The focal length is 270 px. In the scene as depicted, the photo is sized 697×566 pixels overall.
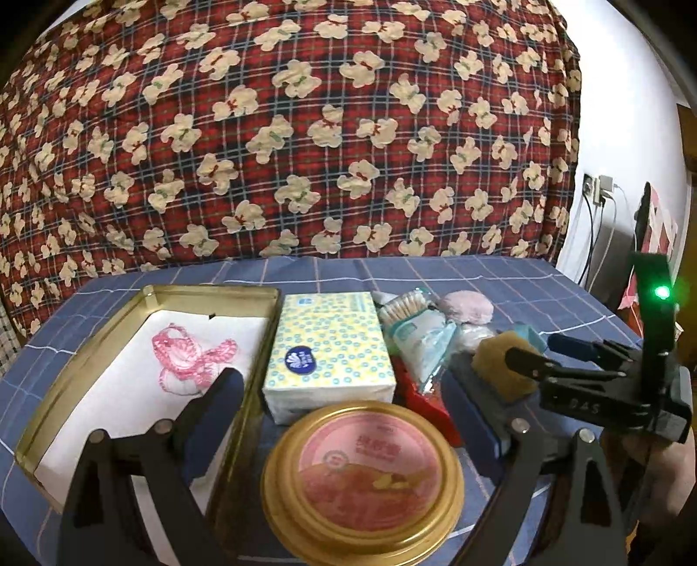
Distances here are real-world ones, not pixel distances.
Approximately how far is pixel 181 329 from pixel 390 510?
0.22 meters

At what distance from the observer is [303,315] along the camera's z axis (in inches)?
9.31

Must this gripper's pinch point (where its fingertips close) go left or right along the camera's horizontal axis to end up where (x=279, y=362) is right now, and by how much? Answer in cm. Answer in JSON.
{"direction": "left", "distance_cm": 4.5}

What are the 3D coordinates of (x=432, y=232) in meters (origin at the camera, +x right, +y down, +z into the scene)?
(0.194, -0.138, 0.527)

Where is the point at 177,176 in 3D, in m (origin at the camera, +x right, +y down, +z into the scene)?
(-0.278, -0.208, 0.358)

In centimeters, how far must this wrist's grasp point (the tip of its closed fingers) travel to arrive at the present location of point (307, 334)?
8.8

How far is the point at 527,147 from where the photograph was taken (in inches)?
17.25

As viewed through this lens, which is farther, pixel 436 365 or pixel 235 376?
pixel 436 365

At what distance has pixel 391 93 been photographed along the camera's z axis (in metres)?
0.36

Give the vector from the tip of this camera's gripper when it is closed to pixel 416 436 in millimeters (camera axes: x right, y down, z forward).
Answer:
(44, 46, 5)

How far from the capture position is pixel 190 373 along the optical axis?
0.18 metres

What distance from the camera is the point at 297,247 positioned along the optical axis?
49.3 centimetres

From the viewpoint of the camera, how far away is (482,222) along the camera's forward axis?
525mm

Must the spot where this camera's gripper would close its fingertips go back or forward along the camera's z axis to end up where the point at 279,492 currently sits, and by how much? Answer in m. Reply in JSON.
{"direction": "back", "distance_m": 0.026}

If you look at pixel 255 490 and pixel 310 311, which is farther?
pixel 310 311

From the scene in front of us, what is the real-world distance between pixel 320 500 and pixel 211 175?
456mm

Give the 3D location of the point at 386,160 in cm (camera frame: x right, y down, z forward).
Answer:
(8.1, -24.6, 42.5)

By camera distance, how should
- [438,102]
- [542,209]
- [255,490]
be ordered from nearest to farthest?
1. [255,490]
2. [438,102]
3. [542,209]

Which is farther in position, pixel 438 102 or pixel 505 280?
pixel 505 280

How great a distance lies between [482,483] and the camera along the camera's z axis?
142 millimetres

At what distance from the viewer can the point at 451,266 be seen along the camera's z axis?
1.645 ft

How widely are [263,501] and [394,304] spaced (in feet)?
0.69

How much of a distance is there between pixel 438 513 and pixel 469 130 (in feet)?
1.96

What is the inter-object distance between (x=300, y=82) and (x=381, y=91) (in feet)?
0.45

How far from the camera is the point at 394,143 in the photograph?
1.346 ft

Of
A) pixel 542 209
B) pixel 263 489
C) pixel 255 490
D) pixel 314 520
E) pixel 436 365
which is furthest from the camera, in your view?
pixel 542 209

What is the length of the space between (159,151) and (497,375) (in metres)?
0.56
